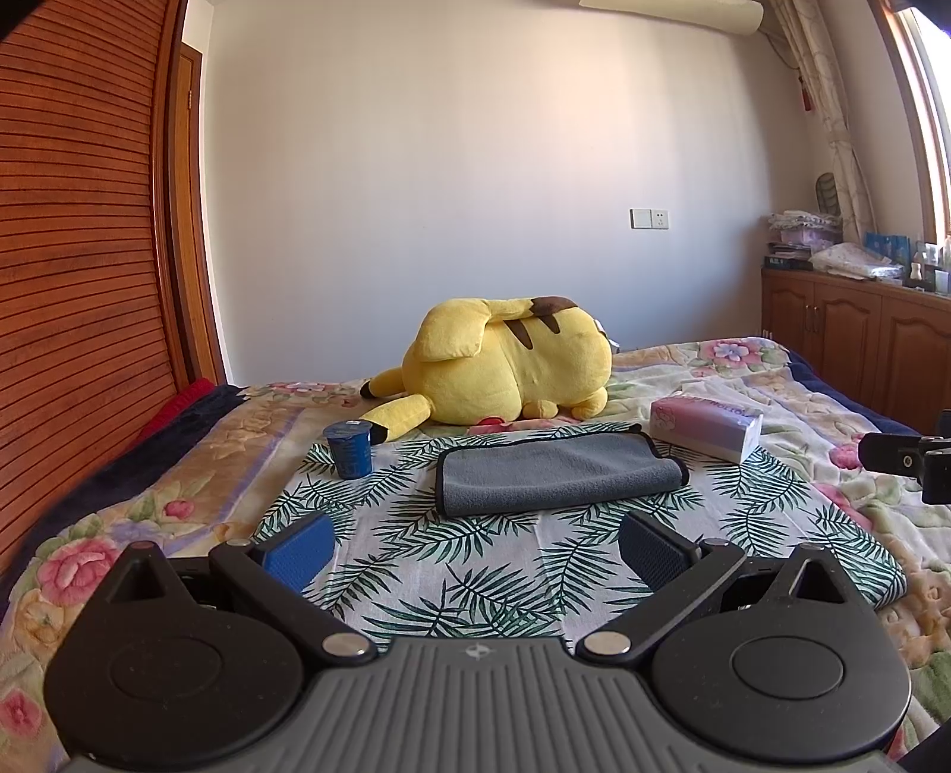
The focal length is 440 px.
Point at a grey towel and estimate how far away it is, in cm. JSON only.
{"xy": [546, 473], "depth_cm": 51.9}
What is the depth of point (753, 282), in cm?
165.4
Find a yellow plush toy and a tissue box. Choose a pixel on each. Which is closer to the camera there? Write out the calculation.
Yellow plush toy: pixel (506, 361), depth: about 75.2 cm
Tissue box: pixel (721, 430), depth: about 51.5 cm
Compare the depths: 51.5 < 75.2
Answer: tissue box
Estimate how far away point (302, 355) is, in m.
1.766
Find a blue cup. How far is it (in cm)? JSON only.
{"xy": [348, 439], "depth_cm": 54.2}
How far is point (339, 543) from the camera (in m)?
0.425
